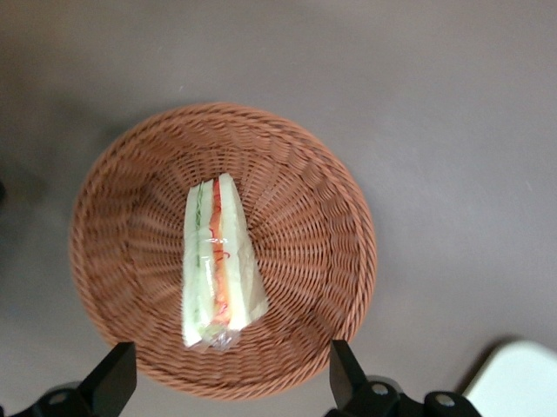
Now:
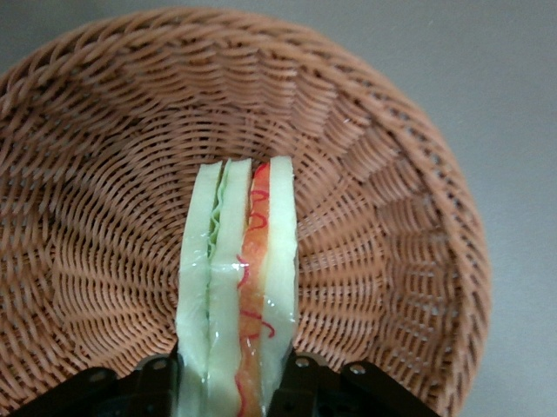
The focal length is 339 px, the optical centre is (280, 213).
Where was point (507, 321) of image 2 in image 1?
[405, 215]
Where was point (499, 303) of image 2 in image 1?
[396, 206]
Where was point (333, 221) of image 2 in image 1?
[278, 191]
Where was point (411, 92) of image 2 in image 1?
[297, 104]
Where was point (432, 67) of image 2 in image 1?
[303, 86]
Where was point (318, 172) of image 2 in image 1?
[260, 167]
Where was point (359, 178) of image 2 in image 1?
[284, 162]
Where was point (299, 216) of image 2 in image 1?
[259, 195]
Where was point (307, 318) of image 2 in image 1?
[285, 251]
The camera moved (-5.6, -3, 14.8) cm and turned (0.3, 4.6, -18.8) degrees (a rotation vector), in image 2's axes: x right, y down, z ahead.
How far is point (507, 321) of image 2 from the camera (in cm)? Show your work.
Match in image 1: (405, 215)
Lens distortion: small
Corrected for the turn = (405, 215) rotated by (-0.3, -4.6, 18.8) degrees = (368, 251)
Parallax in x = 368 - 507 = -139 px
Pixels from centre = 368 - 280 = 88 px
Depth = (focal length * move right - pixels from centre * move ahead) / parallax = (339 * (-5.6) - 88 * 14.8) / (-139) = (-1898.4 - 1302.4) / (-139) = -3200.8 / (-139) = 23.0 cm
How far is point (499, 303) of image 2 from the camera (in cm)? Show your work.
Match in image 1: (396, 206)
Lens distortion: small
Corrected for the turn = (396, 206) rotated by (-0.3, -4.6, 18.8) degrees = (363, 240)
Parallax in x = 363 - 499 = -136 px
Pixels from centre = 363 - 280 = 83 px
Depth = (focal length * move right - pixels from centre * move ahead) / parallax = (339 * (-5.6) - 83 * 14.8) / (-136) = (-1898.4 - 1228.4) / (-136) = -3126.8 / (-136) = 23.0 cm
